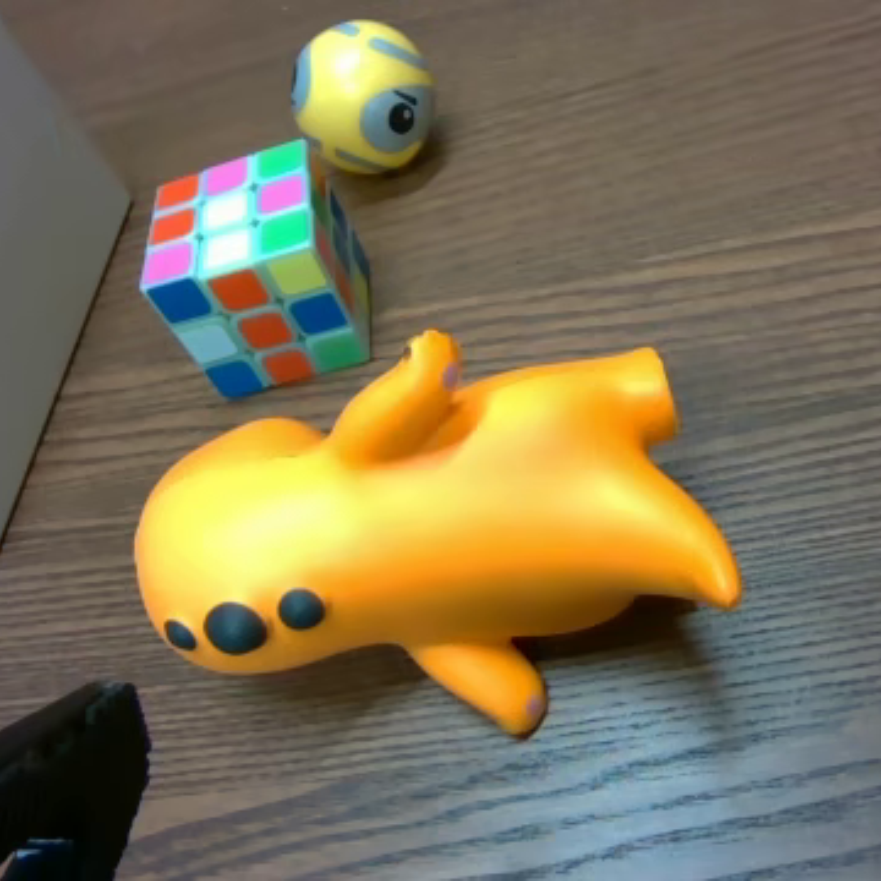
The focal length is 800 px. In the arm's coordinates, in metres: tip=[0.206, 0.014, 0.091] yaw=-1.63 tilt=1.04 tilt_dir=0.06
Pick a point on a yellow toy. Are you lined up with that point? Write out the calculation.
Yellow toy: at (463, 524)
Going straight down, the gripper lands at: (600, 846)
Error right in the picture: about -0.021 m
Error up in the picture: about 0.058 m
Picture right, in the arm's axes = (cos(yaw), sin(yaw)) = (cos(-1.63), sin(-1.63)) = (-0.059, -0.998)
Picture up, in the arm's axes = (-sin(yaw), cos(yaw)) = (0.998, -0.059)
Move = error right * picture right + error up * picture up = -0.021 * (-0.059, -0.998) + 0.058 * (0.998, -0.059) = (0.059, 0.018) m
New position = tip + move = (0.206, 0.014) + (0.059, 0.018) = (0.265, 0.032) m
Distance to move = sqrt(0.059^2 + 0.018^2) = 0.062 m
Lined up (within 0.02 m)? 0.062 >= 0.02, so no
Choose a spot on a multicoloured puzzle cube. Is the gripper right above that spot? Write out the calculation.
Multicoloured puzzle cube: at (258, 265)
Going straight down, the gripper lands at: (600, 846)
Error right in the picture: about -0.090 m
Error up in the picture: about 0.153 m
Picture right, in the arm's axes = (cos(yaw), sin(yaw)) = (cos(-1.63), sin(-1.63)) = (-0.059, -0.998)
Picture up, in the arm's axes = (-sin(yaw), cos(yaw)) = (0.998, -0.059)
Move = error right * picture right + error up * picture up = -0.090 * (-0.059, -0.998) + 0.153 * (0.998, -0.059) = (0.158, 0.081) m
New position = tip + move = (0.206, 0.014) + (0.158, 0.081) = (0.364, 0.095) m
Distance to move = sqrt(0.158^2 + 0.081^2) = 0.178 m
Lined up (within 0.02 m)? 0.178 >= 0.02, so no
